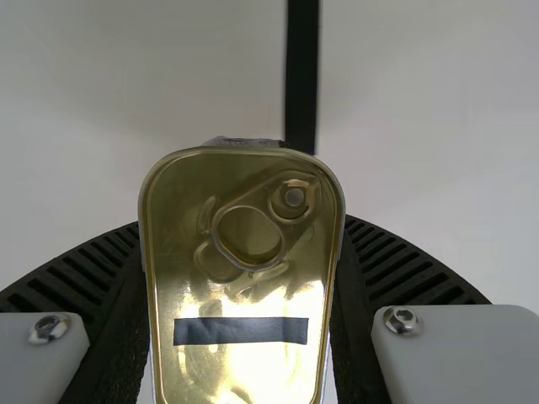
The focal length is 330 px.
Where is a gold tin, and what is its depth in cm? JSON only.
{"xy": [243, 277], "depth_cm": 8.9}
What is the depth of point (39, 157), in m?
0.18
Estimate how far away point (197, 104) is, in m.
0.18
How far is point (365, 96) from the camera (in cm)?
18.5
